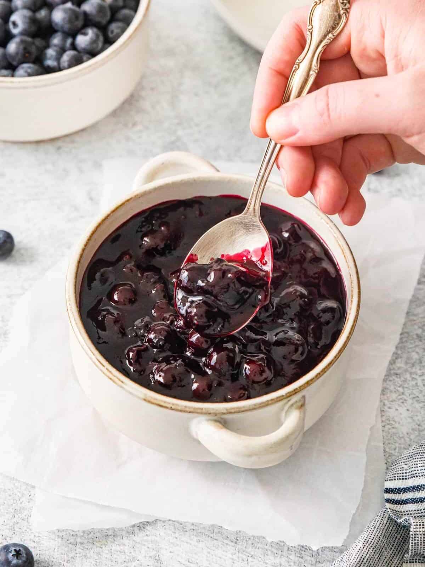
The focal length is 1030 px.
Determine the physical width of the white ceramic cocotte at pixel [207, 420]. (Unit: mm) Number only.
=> 118
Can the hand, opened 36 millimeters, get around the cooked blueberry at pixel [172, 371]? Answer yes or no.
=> yes
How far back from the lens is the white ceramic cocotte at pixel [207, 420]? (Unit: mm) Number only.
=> 402
